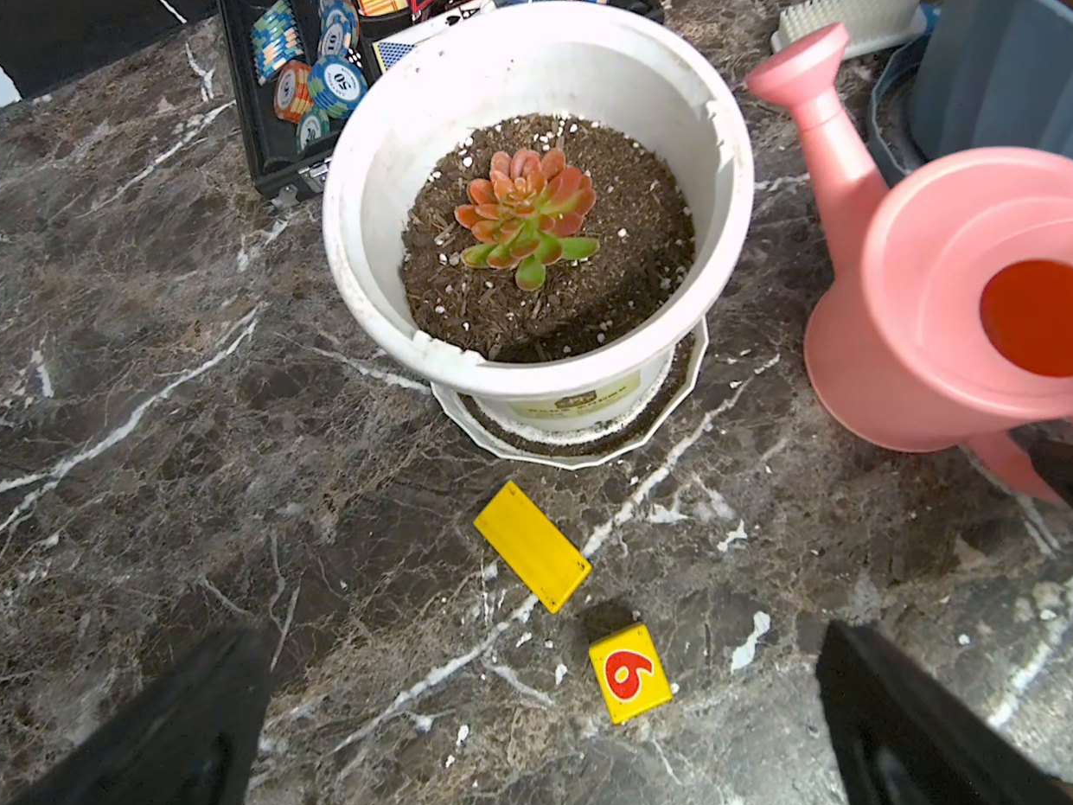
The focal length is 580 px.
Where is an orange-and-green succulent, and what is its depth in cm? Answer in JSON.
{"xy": [526, 216], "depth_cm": 24.1}
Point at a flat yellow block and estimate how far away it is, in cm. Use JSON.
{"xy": [530, 546], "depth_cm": 29.5}
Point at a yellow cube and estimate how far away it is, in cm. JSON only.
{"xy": [625, 672], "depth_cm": 25.8}
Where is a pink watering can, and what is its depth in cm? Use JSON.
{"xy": [929, 268], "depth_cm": 21.3}
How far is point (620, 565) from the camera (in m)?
0.300
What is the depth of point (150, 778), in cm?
7.0
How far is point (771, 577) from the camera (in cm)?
28.8
